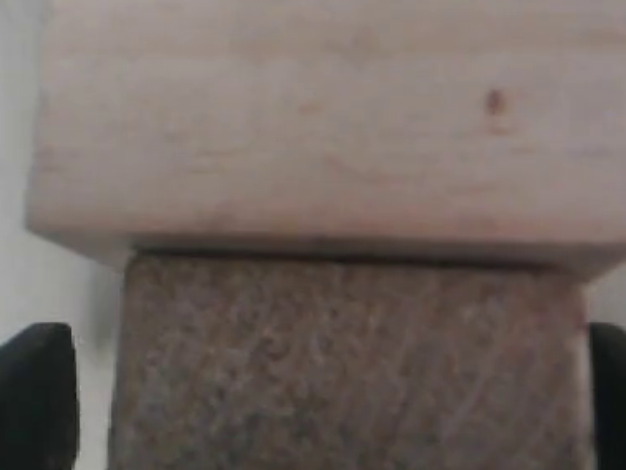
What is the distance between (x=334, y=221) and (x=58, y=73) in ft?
0.096

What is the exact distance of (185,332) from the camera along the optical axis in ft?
0.248

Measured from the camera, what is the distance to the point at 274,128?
2.81 inches

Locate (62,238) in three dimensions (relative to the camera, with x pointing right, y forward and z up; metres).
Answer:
(-0.023, 0.075, 0.000)

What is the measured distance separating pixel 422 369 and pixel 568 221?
0.059 feet

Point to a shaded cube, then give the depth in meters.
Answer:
(341, 439), 0.073 meters

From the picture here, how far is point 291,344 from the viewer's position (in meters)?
0.074

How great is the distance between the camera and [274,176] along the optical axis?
0.231 ft

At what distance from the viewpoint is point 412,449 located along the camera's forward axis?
0.072 meters

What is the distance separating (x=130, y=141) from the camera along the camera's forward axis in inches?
2.87

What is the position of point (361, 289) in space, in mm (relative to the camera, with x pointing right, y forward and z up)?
(4, 74, -5)

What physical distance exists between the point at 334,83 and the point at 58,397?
68 mm

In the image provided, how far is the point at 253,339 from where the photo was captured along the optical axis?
0.075 metres

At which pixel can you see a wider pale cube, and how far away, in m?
(341,40), 0.072 m

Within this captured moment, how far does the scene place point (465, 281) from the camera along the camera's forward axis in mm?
73
